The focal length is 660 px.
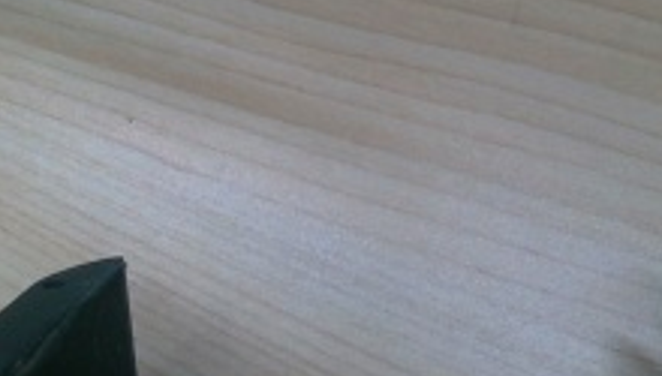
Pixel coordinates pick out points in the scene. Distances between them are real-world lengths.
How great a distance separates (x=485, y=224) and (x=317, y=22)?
0.059m

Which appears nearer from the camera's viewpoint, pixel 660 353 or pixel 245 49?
pixel 660 353

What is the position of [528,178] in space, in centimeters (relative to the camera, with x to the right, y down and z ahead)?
(3.7, -0.2, 12.3)

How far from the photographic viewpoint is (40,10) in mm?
151

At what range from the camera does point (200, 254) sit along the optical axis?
0.119 metres

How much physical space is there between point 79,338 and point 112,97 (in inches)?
2.96

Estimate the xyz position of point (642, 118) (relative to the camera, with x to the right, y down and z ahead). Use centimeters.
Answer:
(6.2, -1.4, 12.9)

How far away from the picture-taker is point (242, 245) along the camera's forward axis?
119mm

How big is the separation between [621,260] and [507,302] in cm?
2.2

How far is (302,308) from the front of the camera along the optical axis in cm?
11.2

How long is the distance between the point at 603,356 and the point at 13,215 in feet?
0.358

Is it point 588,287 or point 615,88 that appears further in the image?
point 615,88

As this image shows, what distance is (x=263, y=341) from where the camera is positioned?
0.360ft

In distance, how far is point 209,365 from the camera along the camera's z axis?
0.354 feet

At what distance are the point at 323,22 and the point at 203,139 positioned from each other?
0.126 ft

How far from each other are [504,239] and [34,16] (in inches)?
4.45

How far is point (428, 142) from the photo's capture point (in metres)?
0.128

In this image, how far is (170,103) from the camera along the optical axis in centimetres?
13.6

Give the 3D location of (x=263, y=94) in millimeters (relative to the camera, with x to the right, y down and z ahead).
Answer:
(-14, -19, 136)

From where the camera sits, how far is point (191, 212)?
0.404 feet

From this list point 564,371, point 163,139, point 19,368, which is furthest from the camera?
point 163,139

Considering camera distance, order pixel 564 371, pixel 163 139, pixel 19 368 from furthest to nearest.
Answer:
1. pixel 163 139
2. pixel 564 371
3. pixel 19 368
